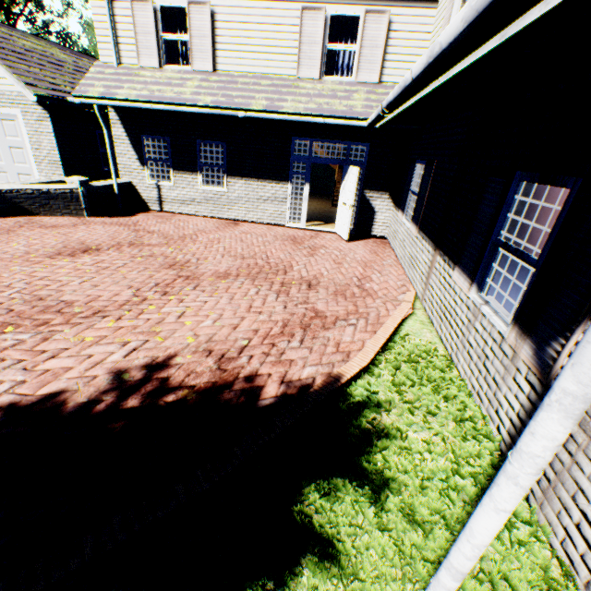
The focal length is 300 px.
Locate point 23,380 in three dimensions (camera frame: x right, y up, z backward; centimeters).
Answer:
(-281, -88, -306)

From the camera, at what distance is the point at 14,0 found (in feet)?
102

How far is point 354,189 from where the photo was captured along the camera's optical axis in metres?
9.08

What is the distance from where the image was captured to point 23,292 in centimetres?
464

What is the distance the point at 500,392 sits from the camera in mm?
3125

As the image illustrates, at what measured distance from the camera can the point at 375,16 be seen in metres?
8.00

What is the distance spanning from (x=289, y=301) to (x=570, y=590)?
441 centimetres

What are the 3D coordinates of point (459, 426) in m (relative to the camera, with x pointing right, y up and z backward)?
(1.79, -1.43, -3.22)

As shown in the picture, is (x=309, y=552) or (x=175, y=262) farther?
(x=175, y=262)

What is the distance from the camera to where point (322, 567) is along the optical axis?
6.50 feet

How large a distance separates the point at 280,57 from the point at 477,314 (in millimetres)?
9290

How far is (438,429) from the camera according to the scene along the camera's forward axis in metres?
3.11

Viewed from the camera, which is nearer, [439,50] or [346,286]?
[439,50]

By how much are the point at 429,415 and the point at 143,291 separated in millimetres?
4773

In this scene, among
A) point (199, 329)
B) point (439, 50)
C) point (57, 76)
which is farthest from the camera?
point (57, 76)

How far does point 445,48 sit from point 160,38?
10642 mm

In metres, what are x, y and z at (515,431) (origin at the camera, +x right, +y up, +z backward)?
(2.11, -1.30, -2.83)

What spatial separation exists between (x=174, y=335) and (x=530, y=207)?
1079 centimetres

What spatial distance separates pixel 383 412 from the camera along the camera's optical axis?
3.37 meters

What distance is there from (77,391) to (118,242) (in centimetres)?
544

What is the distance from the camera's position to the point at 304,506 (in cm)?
230

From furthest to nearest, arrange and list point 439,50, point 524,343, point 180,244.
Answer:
point 180,244
point 524,343
point 439,50

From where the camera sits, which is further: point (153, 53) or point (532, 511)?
point (153, 53)
